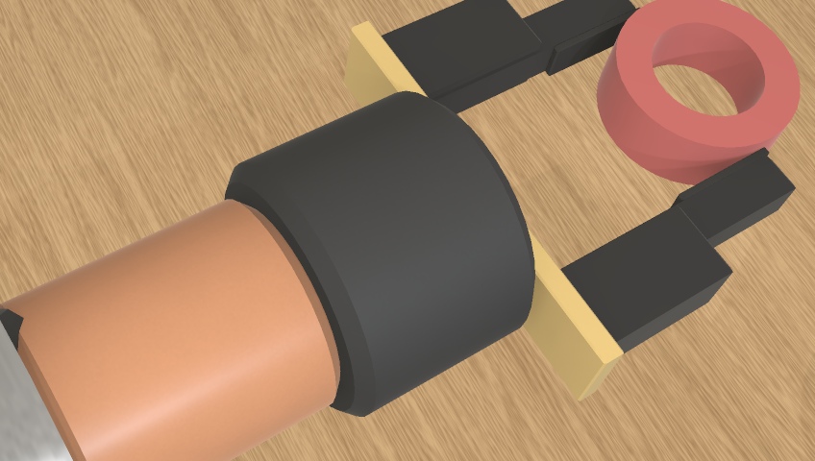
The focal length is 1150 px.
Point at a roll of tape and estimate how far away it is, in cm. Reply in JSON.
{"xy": [711, 51], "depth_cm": 33.0}
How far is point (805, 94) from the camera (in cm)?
156.8
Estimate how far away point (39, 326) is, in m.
0.23
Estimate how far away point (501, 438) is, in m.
1.34
